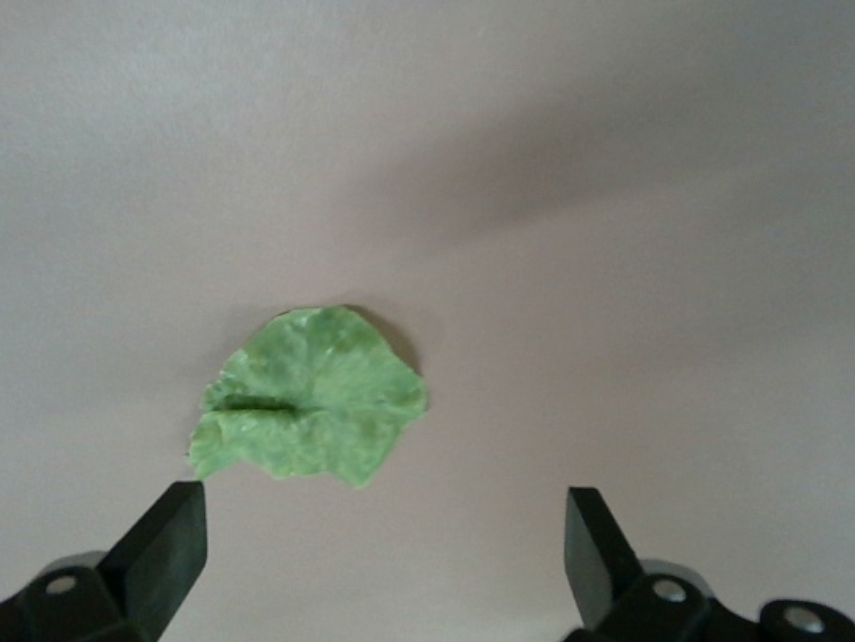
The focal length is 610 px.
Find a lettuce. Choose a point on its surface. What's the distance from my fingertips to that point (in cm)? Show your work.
Where the fingertips would meet: pixel (388, 516), depth: about 16.4 cm
Lettuce: pixel (313, 415), depth: about 32.5 cm
Ahead = object depth - fingertip depth = 32.5 - 16.4 = 16.1 cm
Right of the fingertips: about -5.0 cm
Down from the fingertips: about 0.7 cm
Total distance = sqrt(ahead^2 + right^2 + down^2) = sqrt(16.1^2 + (-5.0)^2 + 0.7^2) = 16.9 cm
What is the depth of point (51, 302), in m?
0.303
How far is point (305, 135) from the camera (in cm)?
26.5
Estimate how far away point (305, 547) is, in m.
0.377
